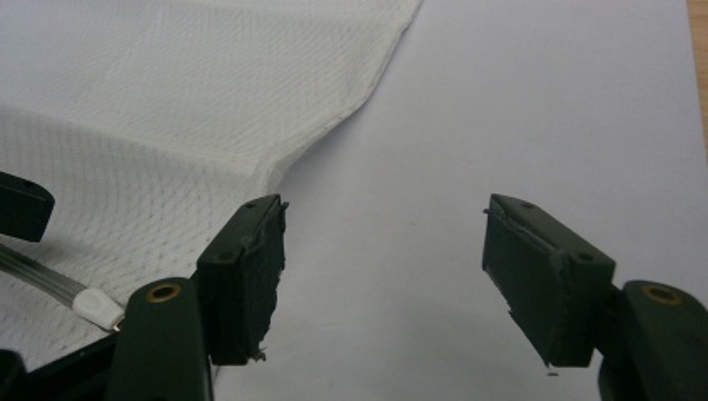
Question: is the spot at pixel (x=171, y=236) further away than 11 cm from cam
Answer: yes

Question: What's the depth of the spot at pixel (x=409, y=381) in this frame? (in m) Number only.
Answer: 0.129

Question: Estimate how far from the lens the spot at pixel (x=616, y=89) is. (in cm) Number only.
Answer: 19.4

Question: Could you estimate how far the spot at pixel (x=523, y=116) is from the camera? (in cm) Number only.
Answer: 19.1

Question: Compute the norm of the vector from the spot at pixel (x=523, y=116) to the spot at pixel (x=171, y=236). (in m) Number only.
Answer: 0.186

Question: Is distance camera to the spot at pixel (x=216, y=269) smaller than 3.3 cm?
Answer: no

